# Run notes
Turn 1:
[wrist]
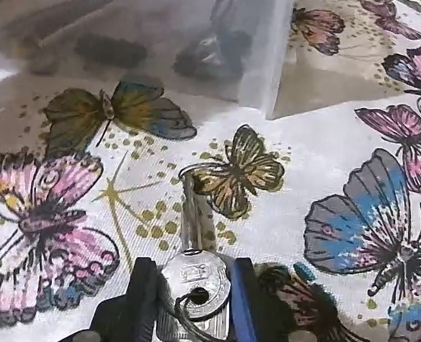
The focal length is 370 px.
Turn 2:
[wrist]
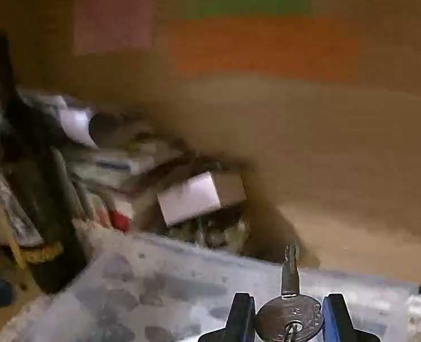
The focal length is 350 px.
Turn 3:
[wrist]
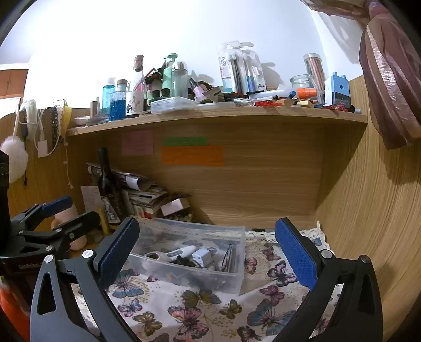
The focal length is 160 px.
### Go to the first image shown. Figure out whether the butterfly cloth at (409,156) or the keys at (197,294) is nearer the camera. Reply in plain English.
Between the keys at (197,294) and the butterfly cloth at (409,156), the one more in the foreground is the keys.

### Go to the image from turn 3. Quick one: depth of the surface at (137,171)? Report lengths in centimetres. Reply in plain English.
The camera sees the surface at (137,171) at a depth of 56.9 cm.

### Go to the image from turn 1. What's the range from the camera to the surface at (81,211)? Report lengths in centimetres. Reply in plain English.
Measured from the camera, the surface at (81,211) is 14.0 cm away.

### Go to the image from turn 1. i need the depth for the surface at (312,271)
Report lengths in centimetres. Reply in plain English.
The surface at (312,271) sits 12.6 cm from the camera.

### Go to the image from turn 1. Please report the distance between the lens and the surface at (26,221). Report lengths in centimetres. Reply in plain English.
Along the camera's viewing axis, the surface at (26,221) is 13.6 cm out.

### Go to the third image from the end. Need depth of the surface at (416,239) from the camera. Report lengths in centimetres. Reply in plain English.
From the lens, the surface at (416,239) is about 13.2 cm away.

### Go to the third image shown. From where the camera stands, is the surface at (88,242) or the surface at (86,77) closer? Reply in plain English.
Measured from the camera, the closer of the surface at (88,242) and the surface at (86,77) is the surface at (88,242).

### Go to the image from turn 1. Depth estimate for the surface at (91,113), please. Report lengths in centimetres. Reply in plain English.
Relative to the camera, the surface at (91,113) sits at a depth of 17.3 cm.

